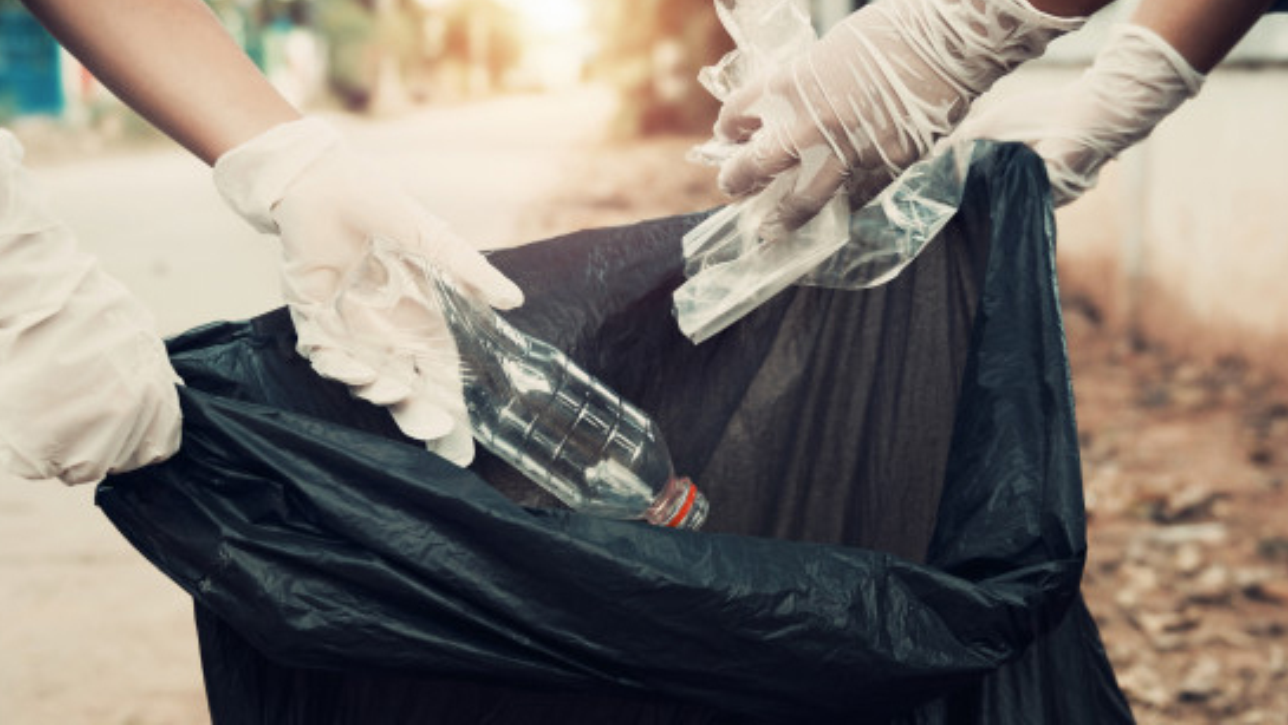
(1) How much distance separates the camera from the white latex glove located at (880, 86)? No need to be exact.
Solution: Approx. 94 centimetres
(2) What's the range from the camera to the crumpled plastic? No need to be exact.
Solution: Approx. 98 centimetres
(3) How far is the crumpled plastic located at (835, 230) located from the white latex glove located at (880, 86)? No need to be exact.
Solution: Approx. 8 centimetres
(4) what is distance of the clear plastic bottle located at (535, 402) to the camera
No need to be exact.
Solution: Approx. 103 centimetres
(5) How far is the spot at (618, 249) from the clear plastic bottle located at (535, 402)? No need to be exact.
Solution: Approx. 9 centimetres
